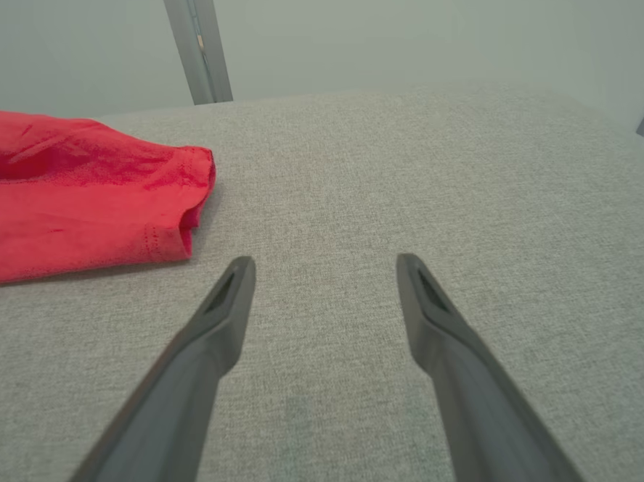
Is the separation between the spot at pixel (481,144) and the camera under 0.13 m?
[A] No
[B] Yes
A
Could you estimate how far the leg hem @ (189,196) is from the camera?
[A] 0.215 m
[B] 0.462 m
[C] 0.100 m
A
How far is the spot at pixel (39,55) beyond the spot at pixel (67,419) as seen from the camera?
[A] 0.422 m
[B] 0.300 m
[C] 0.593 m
A
